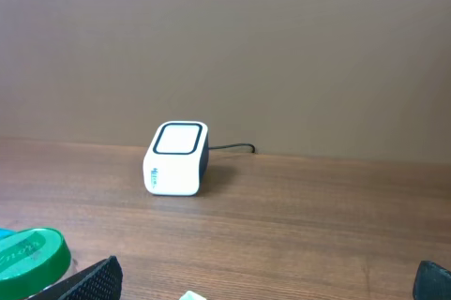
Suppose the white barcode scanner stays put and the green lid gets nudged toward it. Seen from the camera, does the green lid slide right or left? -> Right.
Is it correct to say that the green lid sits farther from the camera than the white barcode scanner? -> No.
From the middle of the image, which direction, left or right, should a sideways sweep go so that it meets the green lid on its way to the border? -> Left.
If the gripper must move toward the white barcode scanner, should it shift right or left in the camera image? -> Left.
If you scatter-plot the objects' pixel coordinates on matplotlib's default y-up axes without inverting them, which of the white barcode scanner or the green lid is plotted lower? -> The white barcode scanner.
